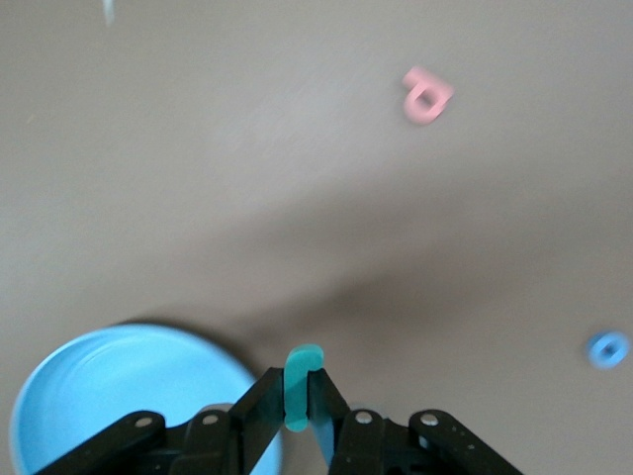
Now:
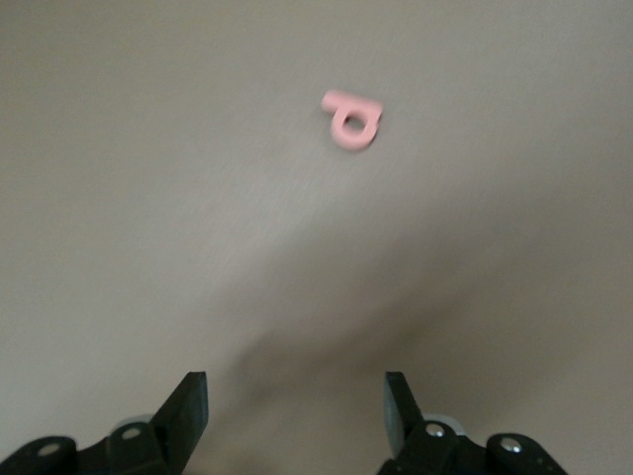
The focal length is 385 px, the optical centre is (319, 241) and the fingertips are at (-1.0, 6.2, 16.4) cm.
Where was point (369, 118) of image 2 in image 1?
[440, 99]
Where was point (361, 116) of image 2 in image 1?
[433, 96]
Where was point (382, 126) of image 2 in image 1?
[447, 108]
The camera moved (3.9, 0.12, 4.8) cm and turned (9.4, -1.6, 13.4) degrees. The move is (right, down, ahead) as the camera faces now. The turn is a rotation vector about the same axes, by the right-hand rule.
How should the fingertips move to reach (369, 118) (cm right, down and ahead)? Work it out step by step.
Same point in image 1: (440, 99)
Lens distortion: small
With the camera's turn undone = (440, 99) rotated by (-9.4, 1.6, -13.4) degrees = (418, 142)
Disparity in x = 418 − 369 = 49 px
Pixels from centre = 418 − 319 = 99 px
Depth = (focal length × move right − pixels from centre × move ahead) ÷ disparity = (385 × 3.9 − 99 × 4.8) ÷ 49 = (1501.5 − 475.2) ÷ 49 = 1026.3 ÷ 49 = 20.9 cm
Right of the camera = (x − centre x) × depth ÷ focal length = (369 − 319) × 20.9 ÷ 385 = 2.7 cm
Down from the camera = (y − centre y) × depth ÷ focal length = (118 − 241) × 20.9 ÷ 385 = -6.7 cm
From the fingertips = (right, down, depth) − fingertips = (2.7, -6.7, 20.9) − (-1.0, 6.2, 16.4) = (3.7, -12.9, 4.5) cm
Between the fingers? no
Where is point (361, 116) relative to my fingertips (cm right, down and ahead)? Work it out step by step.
Same point in image 1: (433, 96)
Lens distortion: small
With the camera's turn undone = (433, 96) rotated by (-9.4, 1.6, -13.4) degrees = (410, 141)
Disparity in x = 410 − 361 = 49 px
Pixels from centre = 410 − 319 = 91 px
Depth = (focal length × move right − pixels from centre × move ahead) ÷ disparity = (385 × 3.9 − 91 × 4.8) ÷ 49 = (1501.5 − 436.8) ÷ 49 = 1064.7 ÷ 49 = 21.7 cm
Right of the camera = (x − centre x) × depth ÷ focal length = (361 − 319) × 21.7 ÷ 385 = 2.4 cm
Down from the camera = (y − centre y) × depth ÷ focal length = (116 − 241) × 21.7 ÷ 385 = -7.0 cm
From the fingertips = (right, down, depth) − fingertips = (2.4, -7.0, 21.7) − (-1.0, 6.2, 16.4) = (3.4, -13.2, 5.3) cm
Between the fingers? no
